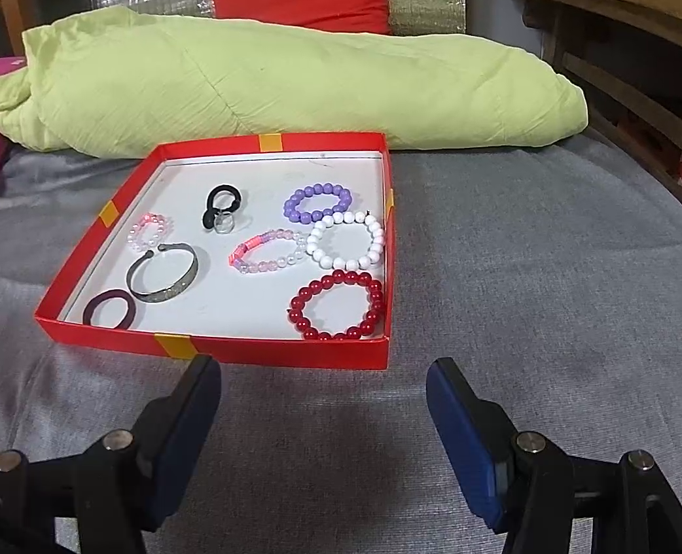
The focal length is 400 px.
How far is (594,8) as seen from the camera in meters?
0.409

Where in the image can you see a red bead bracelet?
[338,306]

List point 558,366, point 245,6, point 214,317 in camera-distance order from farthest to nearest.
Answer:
point 245,6, point 214,317, point 558,366

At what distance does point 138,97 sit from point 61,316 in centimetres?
27.4

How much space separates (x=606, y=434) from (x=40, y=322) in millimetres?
398

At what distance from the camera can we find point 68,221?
0.389 metres

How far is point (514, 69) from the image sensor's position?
37.8cm

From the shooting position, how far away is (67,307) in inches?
11.08

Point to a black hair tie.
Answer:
[222,205]

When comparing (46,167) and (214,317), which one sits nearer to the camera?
(214,317)

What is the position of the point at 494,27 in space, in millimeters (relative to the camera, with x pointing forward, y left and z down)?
(848, -412, -644)

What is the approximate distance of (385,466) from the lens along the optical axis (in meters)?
0.194

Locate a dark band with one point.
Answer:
(108, 309)

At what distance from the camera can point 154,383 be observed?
23.5 centimetres

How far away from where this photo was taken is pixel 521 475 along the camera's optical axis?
0.071 meters

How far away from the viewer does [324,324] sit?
10.22 inches

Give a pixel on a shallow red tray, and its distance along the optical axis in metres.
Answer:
(274, 353), 0.233 metres

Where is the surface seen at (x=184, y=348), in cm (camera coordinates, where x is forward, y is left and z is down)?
(23.7, 9.8, 4.6)

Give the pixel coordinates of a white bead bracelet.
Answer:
[346,241]

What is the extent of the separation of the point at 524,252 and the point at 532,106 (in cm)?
18.7

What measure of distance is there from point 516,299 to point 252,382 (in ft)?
0.626

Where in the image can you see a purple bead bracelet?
(318, 203)

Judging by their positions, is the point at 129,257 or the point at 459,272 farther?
the point at 129,257
